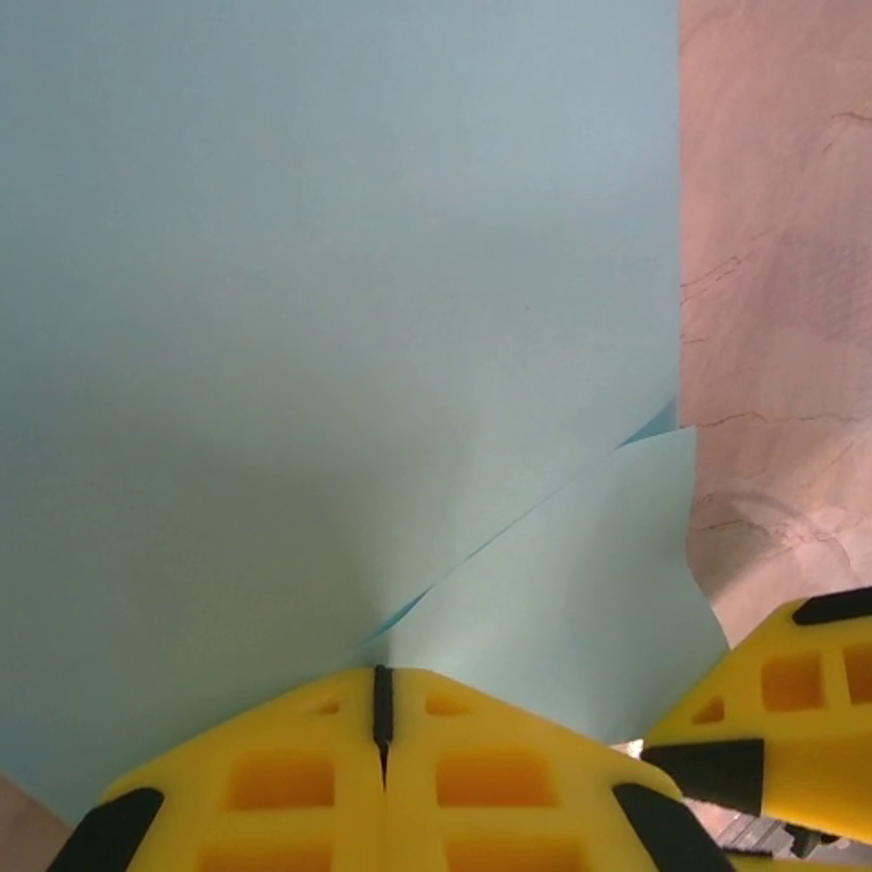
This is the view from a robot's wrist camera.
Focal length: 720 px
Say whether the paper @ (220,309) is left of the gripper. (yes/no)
yes
